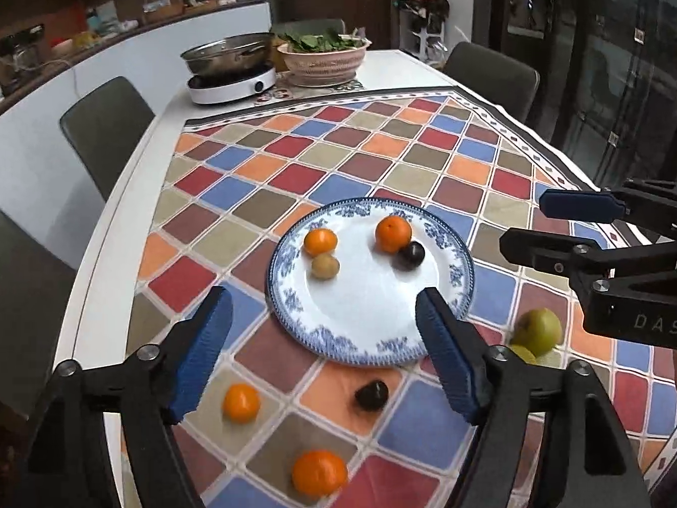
Need depth of the large round orange at column 392, row 233 from the camera.
a: 13 inches
b: 6 inches
c: 9 inches
Answer: a: 13 inches
In this picture, how far from the camera is the blue-rimmed white plate?
a: 21 inches
b: 11 inches
Answer: b: 11 inches
width check, the large round orange at column 392, row 233 vs 0.9 inches: is it wider
a: No
b: Yes
Answer: b: Yes
